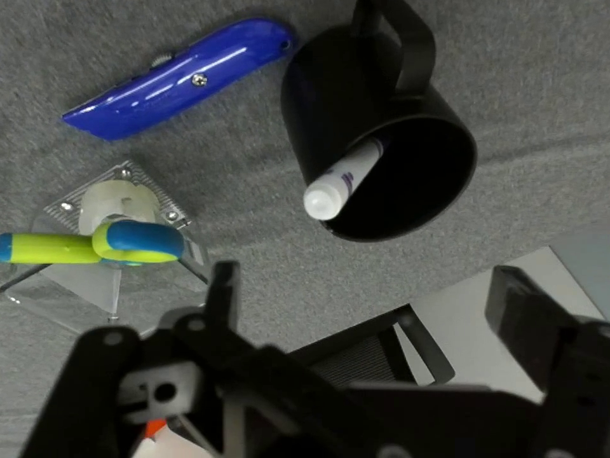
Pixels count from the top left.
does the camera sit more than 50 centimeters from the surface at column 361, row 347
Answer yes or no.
yes
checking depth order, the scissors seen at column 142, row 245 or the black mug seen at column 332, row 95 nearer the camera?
the scissors
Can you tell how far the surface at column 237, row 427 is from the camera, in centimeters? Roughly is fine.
10 centimeters
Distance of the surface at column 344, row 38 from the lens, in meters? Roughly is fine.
0.27 meters
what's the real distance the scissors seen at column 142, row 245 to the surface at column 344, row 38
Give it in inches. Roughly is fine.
7 inches
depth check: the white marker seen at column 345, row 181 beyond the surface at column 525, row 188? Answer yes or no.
no
